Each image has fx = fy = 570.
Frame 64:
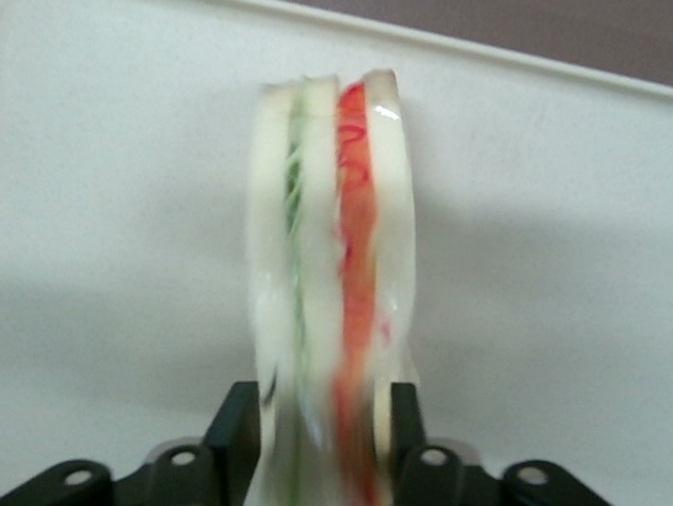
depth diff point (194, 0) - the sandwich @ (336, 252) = 52 mm.
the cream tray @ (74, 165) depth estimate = 228 mm.
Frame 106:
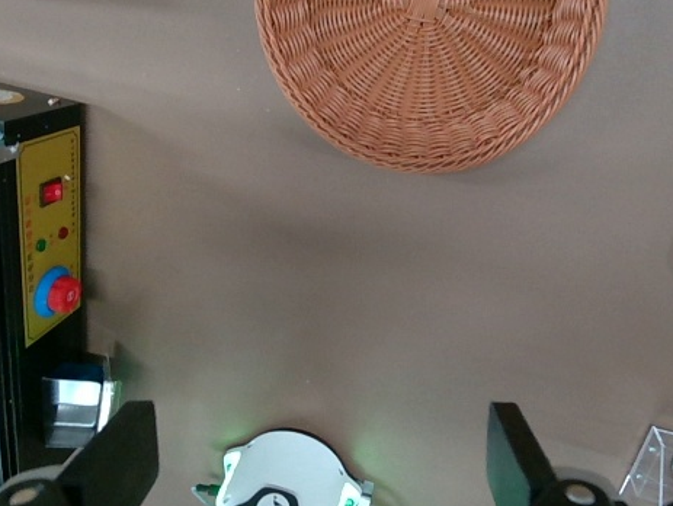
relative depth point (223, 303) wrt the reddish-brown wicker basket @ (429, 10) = 191 mm.
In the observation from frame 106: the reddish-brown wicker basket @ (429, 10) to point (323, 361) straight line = 413 mm.
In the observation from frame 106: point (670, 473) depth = 643 mm.
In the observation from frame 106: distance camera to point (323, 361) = 693 mm.
